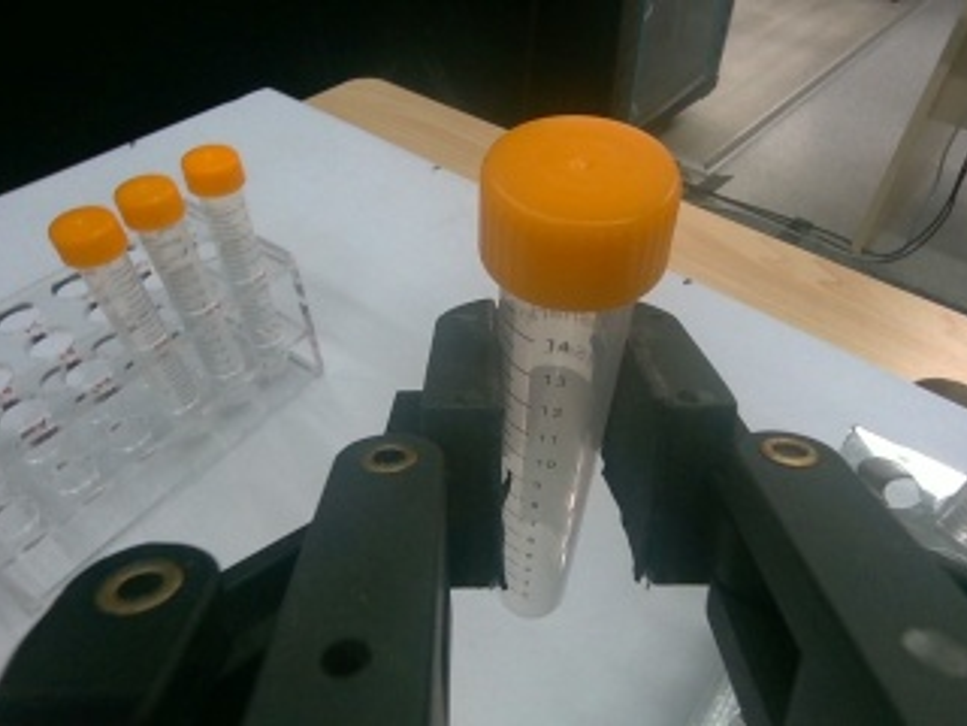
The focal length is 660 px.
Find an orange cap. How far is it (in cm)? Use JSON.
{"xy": [581, 186], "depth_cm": 5.8}
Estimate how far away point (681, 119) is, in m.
2.00
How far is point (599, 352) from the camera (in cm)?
7.1
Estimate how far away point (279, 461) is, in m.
0.29
